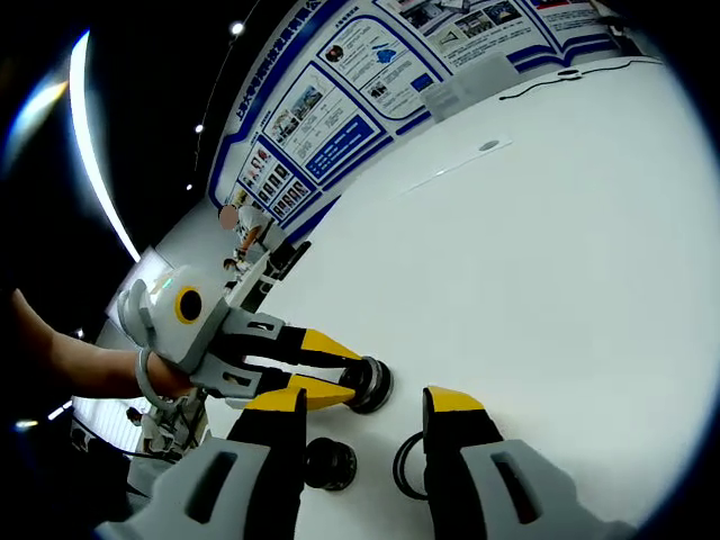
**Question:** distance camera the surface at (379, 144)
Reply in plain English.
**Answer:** The z-distance from the camera to the surface at (379, 144) is 2.07 meters.

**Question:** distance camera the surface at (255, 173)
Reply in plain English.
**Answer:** The z-distance from the camera to the surface at (255, 173) is 2.94 meters.

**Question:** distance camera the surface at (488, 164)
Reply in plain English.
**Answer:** The z-distance from the camera to the surface at (488, 164) is 0.28 meters.

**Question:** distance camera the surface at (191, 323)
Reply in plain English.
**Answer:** The z-distance from the camera to the surface at (191, 323) is 0.14 meters.

